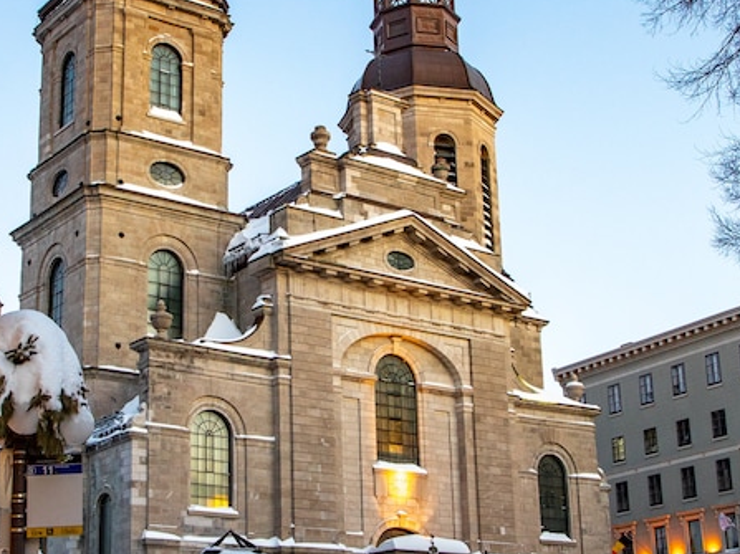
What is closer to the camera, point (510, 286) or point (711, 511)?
point (510, 286)

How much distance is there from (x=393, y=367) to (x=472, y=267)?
4788 mm

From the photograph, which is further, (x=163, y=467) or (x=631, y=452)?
(x=631, y=452)

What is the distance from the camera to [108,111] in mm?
47627

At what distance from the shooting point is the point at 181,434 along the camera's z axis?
4048cm

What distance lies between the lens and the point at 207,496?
41046 mm

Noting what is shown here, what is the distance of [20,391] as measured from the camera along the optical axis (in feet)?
40.3

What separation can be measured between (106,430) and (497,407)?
46.2ft

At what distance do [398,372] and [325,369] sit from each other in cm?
364

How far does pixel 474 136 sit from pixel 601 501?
52.4 ft

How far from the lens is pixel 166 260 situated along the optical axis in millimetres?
47584

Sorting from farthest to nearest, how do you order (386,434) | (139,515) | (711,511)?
(711,511)
(386,434)
(139,515)

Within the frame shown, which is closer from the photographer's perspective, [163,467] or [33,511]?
[33,511]

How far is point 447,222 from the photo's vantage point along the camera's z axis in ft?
173

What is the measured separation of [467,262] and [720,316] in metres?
20.8

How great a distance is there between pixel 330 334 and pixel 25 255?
12440 mm

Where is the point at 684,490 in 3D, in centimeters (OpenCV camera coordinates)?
(1485, 1012, 6573)

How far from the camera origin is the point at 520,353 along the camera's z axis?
53344 millimetres

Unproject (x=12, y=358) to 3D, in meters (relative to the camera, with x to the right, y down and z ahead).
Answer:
(-3.27, 0.74, 12.46)

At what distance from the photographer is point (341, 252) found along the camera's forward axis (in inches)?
1803

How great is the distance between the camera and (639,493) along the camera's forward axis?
2678 inches

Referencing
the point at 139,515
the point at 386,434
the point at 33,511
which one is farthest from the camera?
the point at 386,434

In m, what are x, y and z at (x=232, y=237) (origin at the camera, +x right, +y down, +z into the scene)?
(-4.94, -1.42, 49.23)
